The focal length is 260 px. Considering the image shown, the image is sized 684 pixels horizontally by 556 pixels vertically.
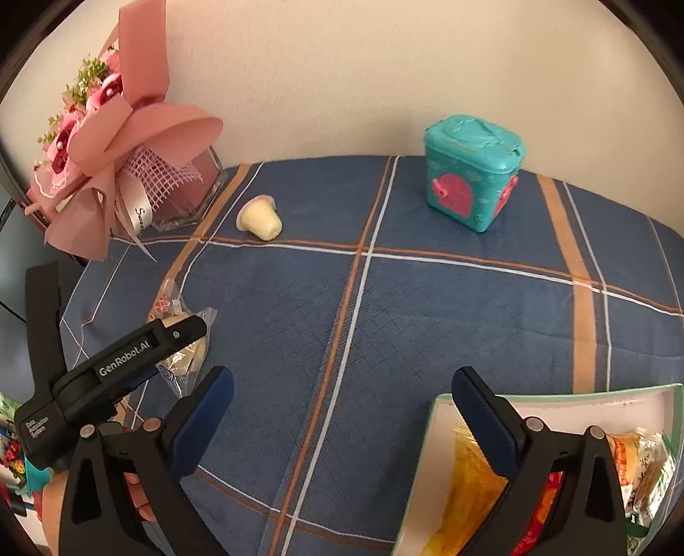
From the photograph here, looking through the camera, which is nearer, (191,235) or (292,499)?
(292,499)

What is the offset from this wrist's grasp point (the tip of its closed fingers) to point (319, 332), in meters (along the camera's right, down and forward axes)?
(-0.019, -0.006, 0.081)

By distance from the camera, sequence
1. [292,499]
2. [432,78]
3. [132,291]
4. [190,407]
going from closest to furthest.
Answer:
[190,407] → [292,499] → [432,78] → [132,291]

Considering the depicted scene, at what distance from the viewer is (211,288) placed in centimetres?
25.9

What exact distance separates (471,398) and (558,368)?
14.1 centimetres

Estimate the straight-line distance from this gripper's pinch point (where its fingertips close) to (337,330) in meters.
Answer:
0.08

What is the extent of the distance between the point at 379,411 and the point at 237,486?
13.4 centimetres

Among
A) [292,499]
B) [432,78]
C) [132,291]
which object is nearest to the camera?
[292,499]

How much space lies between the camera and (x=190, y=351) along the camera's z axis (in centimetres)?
19.1

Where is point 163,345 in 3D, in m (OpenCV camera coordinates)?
(-0.101, 0.030, 0.123)

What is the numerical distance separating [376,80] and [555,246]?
0.870 feet

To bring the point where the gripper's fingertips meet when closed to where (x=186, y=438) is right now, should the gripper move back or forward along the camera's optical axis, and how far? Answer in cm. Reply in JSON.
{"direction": "back", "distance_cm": 6.6}

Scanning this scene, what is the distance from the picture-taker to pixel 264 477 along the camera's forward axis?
161mm

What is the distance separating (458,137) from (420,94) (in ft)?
0.37

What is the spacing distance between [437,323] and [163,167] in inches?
12.25

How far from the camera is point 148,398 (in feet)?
0.69

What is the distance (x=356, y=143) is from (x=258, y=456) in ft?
1.21

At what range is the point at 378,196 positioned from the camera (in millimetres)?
273

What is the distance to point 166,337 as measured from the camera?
12.6cm

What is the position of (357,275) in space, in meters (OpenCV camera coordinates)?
(0.014, -0.016, 0.227)

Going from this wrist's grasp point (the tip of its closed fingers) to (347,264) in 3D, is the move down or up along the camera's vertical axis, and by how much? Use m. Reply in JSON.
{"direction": "up", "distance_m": 0.062}

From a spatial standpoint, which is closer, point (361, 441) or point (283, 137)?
point (361, 441)

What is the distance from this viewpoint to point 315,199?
29.1 centimetres

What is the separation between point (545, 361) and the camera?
15.5cm

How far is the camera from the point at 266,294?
0.784 feet

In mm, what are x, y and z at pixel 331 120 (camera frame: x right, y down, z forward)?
(-12, -225, 288)

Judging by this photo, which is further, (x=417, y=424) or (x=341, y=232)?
(x=341, y=232)
